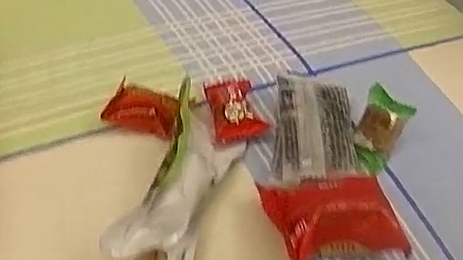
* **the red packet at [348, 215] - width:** 3.4 cm
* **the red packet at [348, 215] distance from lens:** 26.2 cm
